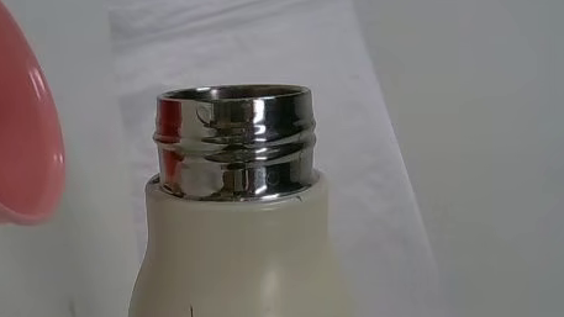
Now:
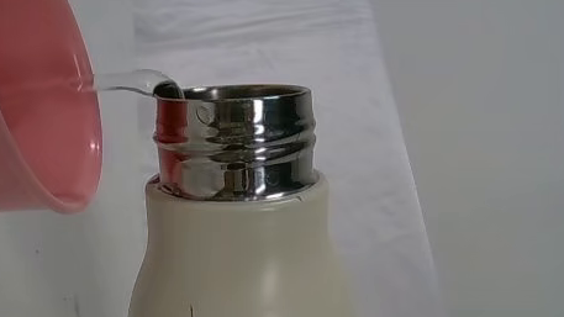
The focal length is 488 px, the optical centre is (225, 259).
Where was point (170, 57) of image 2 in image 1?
[149, 51]
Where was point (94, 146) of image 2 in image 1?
[56, 157]
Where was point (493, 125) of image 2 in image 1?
[476, 90]
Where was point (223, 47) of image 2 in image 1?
[201, 36]
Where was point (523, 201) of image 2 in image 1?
[513, 164]
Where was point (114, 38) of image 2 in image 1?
[89, 39]
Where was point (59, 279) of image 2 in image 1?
[52, 283]
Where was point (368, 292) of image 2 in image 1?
[362, 268]
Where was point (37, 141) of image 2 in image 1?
[2, 157]
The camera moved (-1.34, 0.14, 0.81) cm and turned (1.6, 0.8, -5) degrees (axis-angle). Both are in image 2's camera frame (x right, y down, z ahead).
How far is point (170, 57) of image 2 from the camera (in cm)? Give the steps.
Same point in image 1: (149, 51)
Lens distortion: small
Without the rotation = (149, 51) rotated by (-1.6, -0.8, 5) degrees = (161, 60)
Disparity in x = 161 - 170 = -9 px, too small to triangulate
Depth by eye: about 64.5 cm
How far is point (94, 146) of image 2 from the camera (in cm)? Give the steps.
Same point in image 1: (56, 157)
Lens distortion: small
Without the rotation = (56, 157) rotated by (-1.6, -0.8, 5) degrees = (58, 156)
Disparity in x = 58 - 94 = -36 px
Pixels from centre = 58 - 225 = -167 px
Depth = (focal length * move right - pixels from centre * move ahead) / disparity = (488 * (-1.34) - (-167) * 0.81) / (-36) = (-653.92 - (-135.27)) / (-36) = -518.65 / (-36) = 14.4 cm
